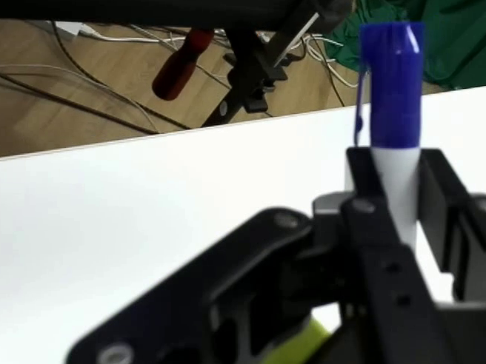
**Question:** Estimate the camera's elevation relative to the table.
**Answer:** Approximately 9.8 inches.

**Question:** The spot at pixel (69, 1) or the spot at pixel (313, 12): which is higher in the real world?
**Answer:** The spot at pixel (313, 12).

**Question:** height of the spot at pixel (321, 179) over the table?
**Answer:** Approximately 0.0 inches.

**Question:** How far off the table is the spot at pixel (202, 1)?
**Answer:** Approximately 1.9 inches.

